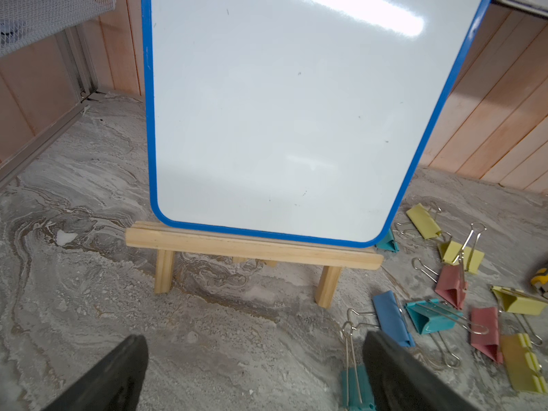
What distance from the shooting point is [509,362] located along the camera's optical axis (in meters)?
0.27

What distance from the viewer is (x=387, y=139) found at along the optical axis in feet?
0.62

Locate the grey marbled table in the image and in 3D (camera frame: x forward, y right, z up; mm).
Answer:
(74, 284), at (210, -197, -73)

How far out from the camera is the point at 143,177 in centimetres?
31.3

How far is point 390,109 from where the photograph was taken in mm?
179

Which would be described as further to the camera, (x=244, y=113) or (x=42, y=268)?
(x=42, y=268)

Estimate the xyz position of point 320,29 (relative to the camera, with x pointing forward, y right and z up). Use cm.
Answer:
(15.0, 2.8, 10.3)

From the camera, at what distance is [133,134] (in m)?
0.36

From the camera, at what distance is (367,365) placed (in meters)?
0.08

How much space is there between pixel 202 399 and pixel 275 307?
0.327ft

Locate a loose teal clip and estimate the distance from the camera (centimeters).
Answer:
[353, 387], 20.4 centimeters

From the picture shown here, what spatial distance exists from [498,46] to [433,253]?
0.34m

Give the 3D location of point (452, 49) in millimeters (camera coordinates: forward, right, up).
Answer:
(163, 116, 96)

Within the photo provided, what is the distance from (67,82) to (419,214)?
0.65 m

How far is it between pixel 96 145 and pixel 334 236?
362 mm

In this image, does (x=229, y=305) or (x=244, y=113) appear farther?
(x=229, y=305)

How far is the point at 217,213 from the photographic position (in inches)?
7.40

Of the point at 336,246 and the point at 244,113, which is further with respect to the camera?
the point at 336,246

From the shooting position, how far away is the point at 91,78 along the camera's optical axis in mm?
429
